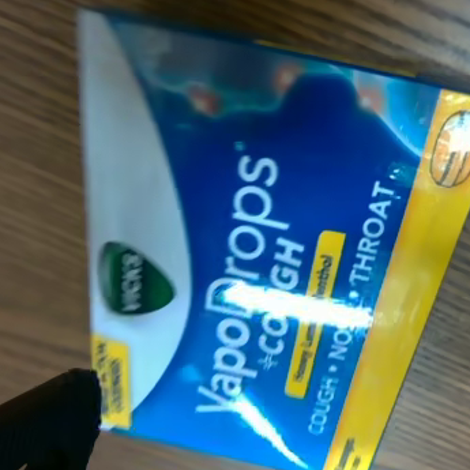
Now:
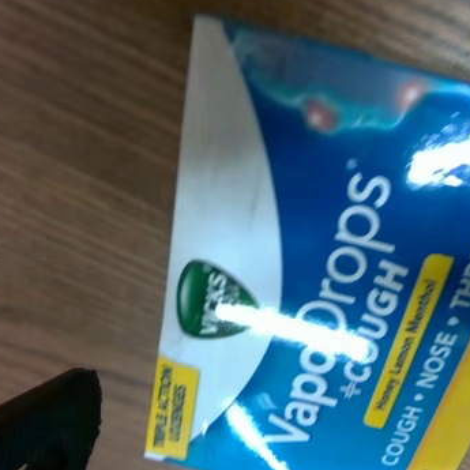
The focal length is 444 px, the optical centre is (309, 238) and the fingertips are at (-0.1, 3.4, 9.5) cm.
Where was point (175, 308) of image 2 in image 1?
[98, 287]
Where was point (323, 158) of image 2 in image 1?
[212, 141]
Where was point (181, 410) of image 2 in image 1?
[119, 383]
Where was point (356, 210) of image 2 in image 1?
[248, 190]
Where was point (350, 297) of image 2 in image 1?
[254, 273]
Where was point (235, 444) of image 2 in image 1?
[171, 414]
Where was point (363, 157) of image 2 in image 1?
[248, 139]
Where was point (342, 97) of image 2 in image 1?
[222, 82]
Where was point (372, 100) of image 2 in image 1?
[250, 84]
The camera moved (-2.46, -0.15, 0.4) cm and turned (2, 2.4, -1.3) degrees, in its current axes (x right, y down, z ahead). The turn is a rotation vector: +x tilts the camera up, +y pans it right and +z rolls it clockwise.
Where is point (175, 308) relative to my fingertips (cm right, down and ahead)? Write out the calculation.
In image 1: (98, 287)
Lens distortion: small
Corrected for the turn = (98, 287) rotated by (-2, -2.4, 1.3) degrees = (72, 299)
Shift in x = 72 - 175 = -103 px
Pixels from centre = 72 - 309 = -237 px
Depth = (focal length * move right - pixels from centre * move ahead) / shift = (444 * (-2.46) - (-237) * 0.4) / (-103) = (-1092.24 - (-94.8)) / (-103) = -997.44 / (-103) = 9.7 cm
Right of the camera = (x - centre x) * depth / focal length = (175 - 309) * 9.7 / 444 = -2.9 cm
Down from the camera = (y - centre y) * depth / focal length = (308 - 238) * 9.7 / 444 = 1.5 cm
From the fingertips = (right, down, depth) - fingertips = (-2.9, 1.5, 9.7) - (-0.1, 3.4, 9.5) = (-2.8, -1.9, 0.2) cm
Is that point where the fingertips would close? maybe
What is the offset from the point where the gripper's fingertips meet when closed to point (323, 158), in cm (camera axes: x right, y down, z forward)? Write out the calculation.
In image 1: (212, 141)
Lens distortion: small
Corrected for the turn = (212, 141) rotated by (-2, -2.4, 1.3) degrees = (195, 154)
Shift in x = 195 - 323 = -128 px
Pixels from centre = 195 - 309 = -114 px
Depth = (focal length * move right - pixels from centre * move ahead) / shift = (444 * (-2.46) - (-114) * 0.4) / (-128) = (-1092.24 - (-45.6)) / (-128) = -1046.64 / (-128) = 8.2 cm
Right of the camera = (x - centre x) * depth / focal length = (323 - 309) * 8.2 / 444 = 0.3 cm
Down from the camera = (y - centre y) * depth / focal length = (158 - 238) * 8.2 / 444 = -1.5 cm
From the fingertips = (right, down, depth) - fingertips = (0.3, -1.5, 8.2) - (-0.1, 3.4, 9.5) = (0.4, -4.9, -1.3) cm
Is that point where the fingertips would close? no
